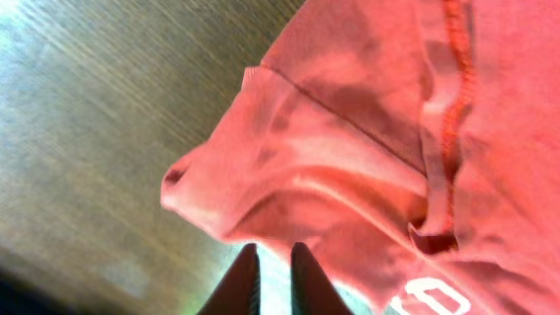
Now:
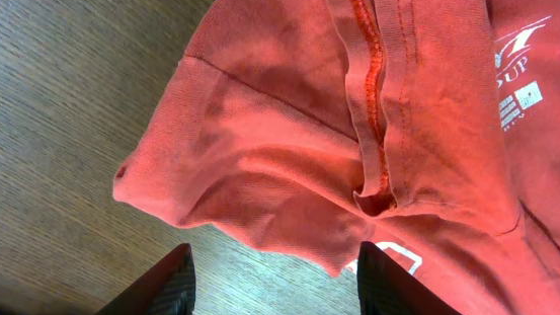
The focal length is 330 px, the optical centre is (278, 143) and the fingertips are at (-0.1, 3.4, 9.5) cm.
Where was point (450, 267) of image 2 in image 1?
out of view
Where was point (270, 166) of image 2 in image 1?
[324, 187]
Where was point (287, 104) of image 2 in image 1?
[357, 128]
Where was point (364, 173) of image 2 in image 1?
[427, 211]
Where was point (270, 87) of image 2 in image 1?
[342, 107]
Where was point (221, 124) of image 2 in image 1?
[283, 139]
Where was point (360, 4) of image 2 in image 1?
[455, 28]
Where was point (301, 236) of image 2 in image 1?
[347, 264]
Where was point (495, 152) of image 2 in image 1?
out of view
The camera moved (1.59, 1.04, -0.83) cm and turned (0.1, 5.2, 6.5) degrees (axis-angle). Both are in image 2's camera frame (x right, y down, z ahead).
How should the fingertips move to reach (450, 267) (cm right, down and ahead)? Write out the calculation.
In image 1: out of view, so can't triangulate
Estimated depth ≈ 20.6 cm
Right of the camera = (x - centre x) · depth / focal length = (450 - 278) · 20.6 / 330 = 10.7 cm
Down from the camera = (y - centre y) · depth / focal length = (267 - 143) · 20.6 / 330 = 7.7 cm
Offset = (right, down, depth) - fingertips = (10.7, 7.7, 20.6) - (-0.1, 3.4, 9.5) = (10.8, 4.3, 11.1) cm
Between the fingers? no
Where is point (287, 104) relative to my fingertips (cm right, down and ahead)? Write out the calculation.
In image 1: (357, 128)
Lens distortion: small
Without the rotation = (357, 128) rotated by (-0.1, -5.2, -6.5) degrees = (324, 122)
Disparity in x = 324 - 287 = 37 px
Pixels from centre = 324 - 278 = 46 px
Depth = (focal length · move right - pixels from centre · move ahead) / disparity = (330 · 1.59 - 46 · (-0.83)) / 37 = (524.7 - (-38.18)) / 37 = 562.88 / 37 = 15.2 cm
Right of the camera = (x - centre x) · depth / focal length = (287 - 278) · 15.2 / 330 = 0.4 cm
Down from the camera = (y - centre y) · depth / focal length = (104 - 143) · 15.2 / 330 = -1.8 cm
Offset = (right, down, depth) - fingertips = (0.4, -1.8, 15.2) - (-0.1, 3.4, 9.5) = (0.5, -5.2, 5.7) cm
Between the fingers? no
